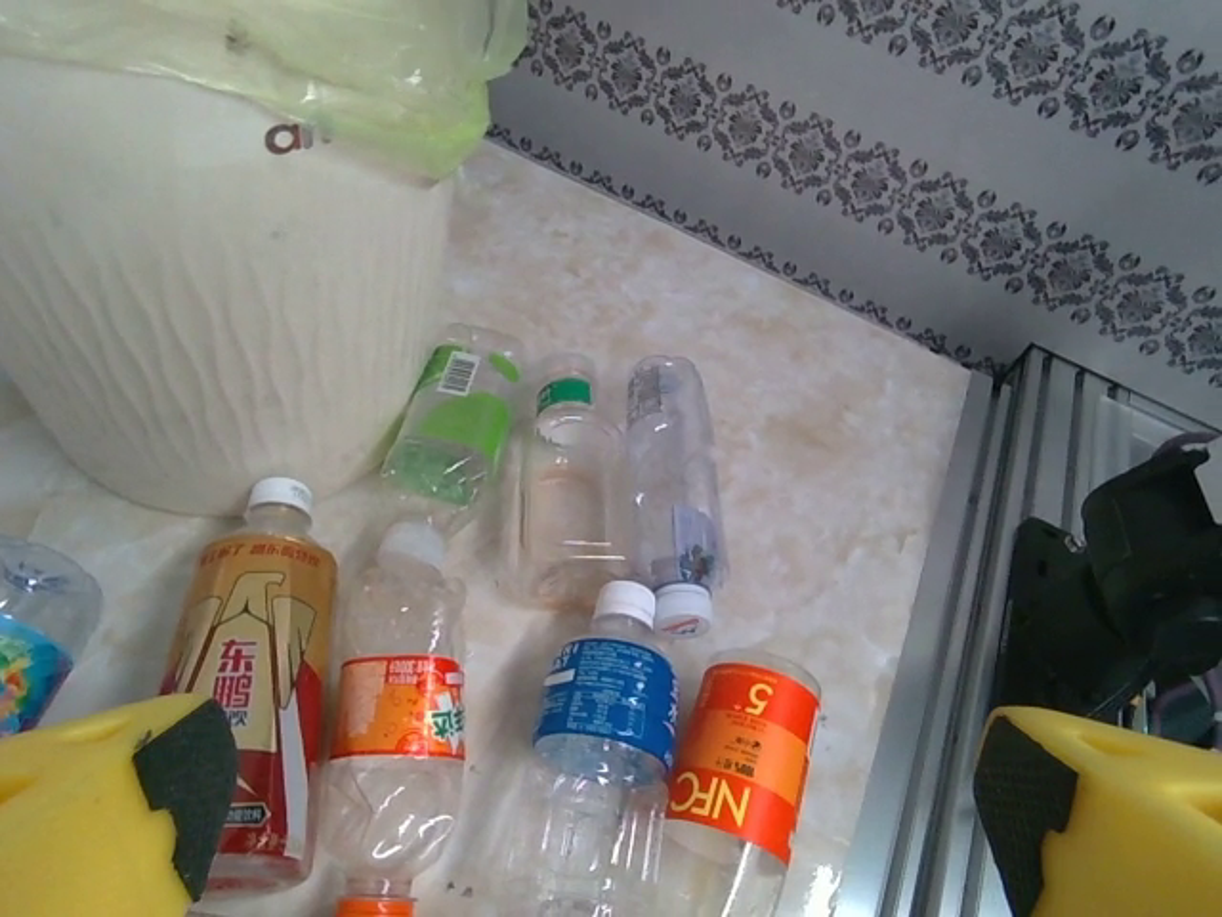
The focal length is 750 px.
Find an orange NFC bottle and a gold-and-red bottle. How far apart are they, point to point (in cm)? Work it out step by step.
Orange NFC bottle: pixel (745, 749), depth ≈ 32.7 cm
Gold-and-red bottle: pixel (252, 640), depth ≈ 30.9 cm
Offset in the image plane ≈ 21.3 cm
Depth offset = 32.7 - 30.9 = 1.8 cm
Straight-line distance = sqrt(offset in the image plane^2 + depth offset^2) = sqrt(21.3^2 + 1.8^2) = 21.4 cm
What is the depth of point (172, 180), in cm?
25.1
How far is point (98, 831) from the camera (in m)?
0.07
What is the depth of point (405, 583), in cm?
35.3
